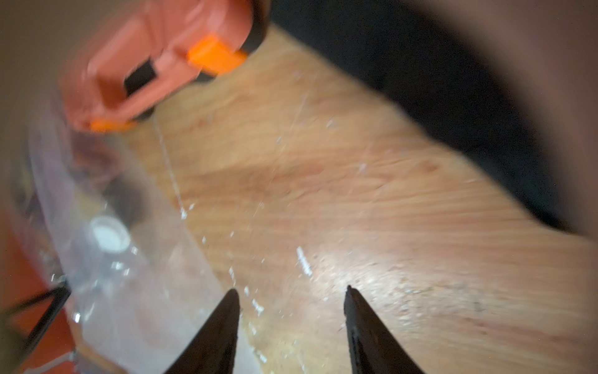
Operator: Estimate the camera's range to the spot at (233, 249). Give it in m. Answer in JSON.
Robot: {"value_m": 0.253}
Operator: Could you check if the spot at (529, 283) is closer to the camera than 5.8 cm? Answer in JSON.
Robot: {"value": false}
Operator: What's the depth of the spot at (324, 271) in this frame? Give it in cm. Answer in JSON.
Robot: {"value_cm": 20.5}
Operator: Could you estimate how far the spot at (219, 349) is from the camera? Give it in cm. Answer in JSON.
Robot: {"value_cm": 7.2}
